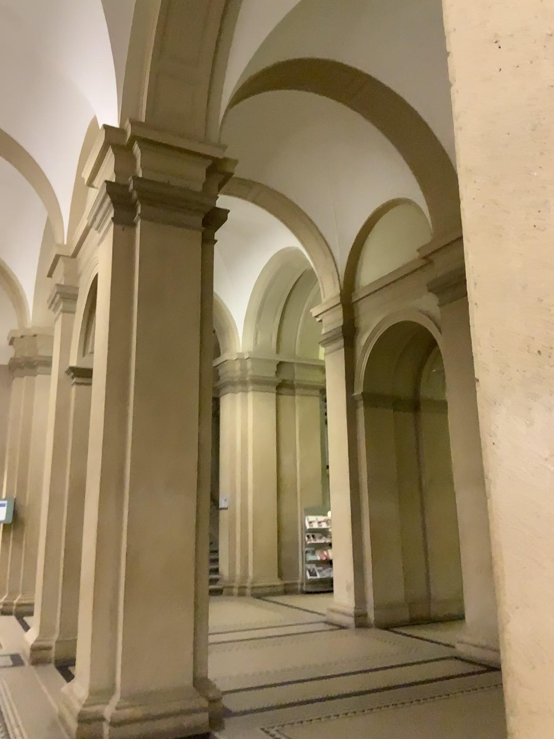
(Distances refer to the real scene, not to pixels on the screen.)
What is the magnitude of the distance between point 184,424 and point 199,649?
1.74m

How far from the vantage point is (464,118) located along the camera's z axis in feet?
4.89

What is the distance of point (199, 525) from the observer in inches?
193

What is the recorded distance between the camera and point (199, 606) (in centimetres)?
483

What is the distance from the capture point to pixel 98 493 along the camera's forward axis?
4.73 m

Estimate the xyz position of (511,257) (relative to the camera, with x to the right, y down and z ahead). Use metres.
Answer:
(0.50, -0.22, 1.31)

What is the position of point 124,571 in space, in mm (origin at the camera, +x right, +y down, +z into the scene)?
(-1119, 1548, 4531)

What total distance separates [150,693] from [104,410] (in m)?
2.10

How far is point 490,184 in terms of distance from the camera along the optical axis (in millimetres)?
1382

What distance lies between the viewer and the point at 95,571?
4.57 m

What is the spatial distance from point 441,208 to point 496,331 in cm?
73

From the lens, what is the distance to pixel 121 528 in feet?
15.1

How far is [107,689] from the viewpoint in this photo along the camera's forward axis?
4.36 m

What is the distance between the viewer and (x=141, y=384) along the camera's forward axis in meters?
4.87

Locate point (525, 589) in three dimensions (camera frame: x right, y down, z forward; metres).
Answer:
(0.49, 0.44, 1.20)

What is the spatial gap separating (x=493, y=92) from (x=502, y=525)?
0.97 m
